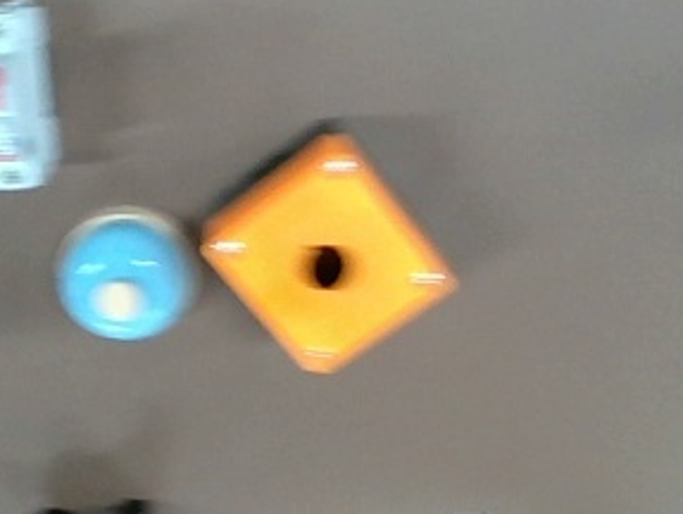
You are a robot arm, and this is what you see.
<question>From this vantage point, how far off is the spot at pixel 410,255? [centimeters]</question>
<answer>It's roughly 39.8 cm from the lens.</answer>
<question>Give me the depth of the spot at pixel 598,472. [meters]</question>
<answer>The spot at pixel 598,472 sits about 0.528 m away.</answer>
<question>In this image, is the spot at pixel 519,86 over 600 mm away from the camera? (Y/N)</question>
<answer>N</answer>
